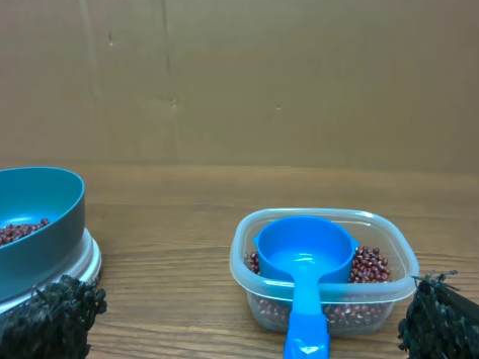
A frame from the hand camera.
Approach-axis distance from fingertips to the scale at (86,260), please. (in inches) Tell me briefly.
7.8 inches ahead.
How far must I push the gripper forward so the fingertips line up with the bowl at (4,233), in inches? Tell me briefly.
Around 8.6 inches forward.
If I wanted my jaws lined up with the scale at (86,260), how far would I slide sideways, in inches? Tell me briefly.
Best guess: 6.9 inches left.
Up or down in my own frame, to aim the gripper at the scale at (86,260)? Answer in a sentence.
Move down.
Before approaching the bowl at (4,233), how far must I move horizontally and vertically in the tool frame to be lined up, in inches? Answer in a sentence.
It's 10.7 inches left and 5.1 inches down.
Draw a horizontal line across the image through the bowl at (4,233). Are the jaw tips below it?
Yes.
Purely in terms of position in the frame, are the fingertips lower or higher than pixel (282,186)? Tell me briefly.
The fingertips are lower in the frame.
